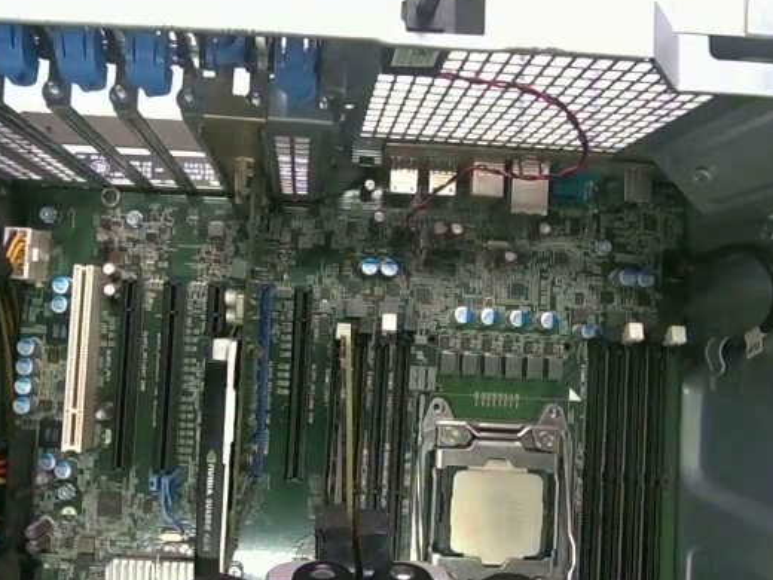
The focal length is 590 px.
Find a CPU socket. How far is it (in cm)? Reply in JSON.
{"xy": [492, 513], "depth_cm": 27.4}
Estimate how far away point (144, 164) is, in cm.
23.9
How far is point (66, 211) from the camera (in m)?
0.28
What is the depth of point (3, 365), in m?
0.28
